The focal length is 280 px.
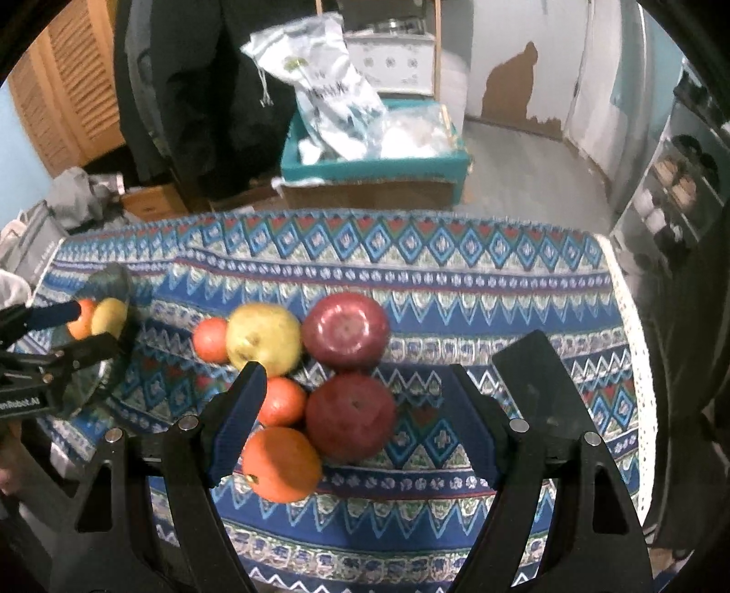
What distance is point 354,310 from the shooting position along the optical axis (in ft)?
0.732

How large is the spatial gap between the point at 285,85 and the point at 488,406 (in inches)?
26.03

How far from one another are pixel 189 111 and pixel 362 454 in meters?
0.669

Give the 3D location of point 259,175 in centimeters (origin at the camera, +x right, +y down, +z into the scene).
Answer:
(-31.0, -39.7, 84.4)

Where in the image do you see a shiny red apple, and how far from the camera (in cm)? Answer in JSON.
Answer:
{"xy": [346, 330], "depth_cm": 21.8}

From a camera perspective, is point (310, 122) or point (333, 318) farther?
point (310, 122)

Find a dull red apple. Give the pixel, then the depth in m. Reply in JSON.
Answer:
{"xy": [351, 417], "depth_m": 0.181}

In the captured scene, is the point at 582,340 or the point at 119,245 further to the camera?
the point at 119,245

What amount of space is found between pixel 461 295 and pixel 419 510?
217mm

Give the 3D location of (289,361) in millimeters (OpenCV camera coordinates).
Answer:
(-51, 53, 217)

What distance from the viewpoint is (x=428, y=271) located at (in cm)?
30.1

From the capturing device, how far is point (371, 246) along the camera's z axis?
0.315 m

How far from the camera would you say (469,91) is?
3.767 ft

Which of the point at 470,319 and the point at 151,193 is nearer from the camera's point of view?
the point at 470,319

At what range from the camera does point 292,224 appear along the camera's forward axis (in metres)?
0.333

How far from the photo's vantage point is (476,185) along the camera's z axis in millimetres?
976

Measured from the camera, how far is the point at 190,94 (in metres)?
0.401

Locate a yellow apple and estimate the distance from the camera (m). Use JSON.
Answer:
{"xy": [265, 343], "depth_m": 0.203}

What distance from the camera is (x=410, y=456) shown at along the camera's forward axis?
0.691 ft

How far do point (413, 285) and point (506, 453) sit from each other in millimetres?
242
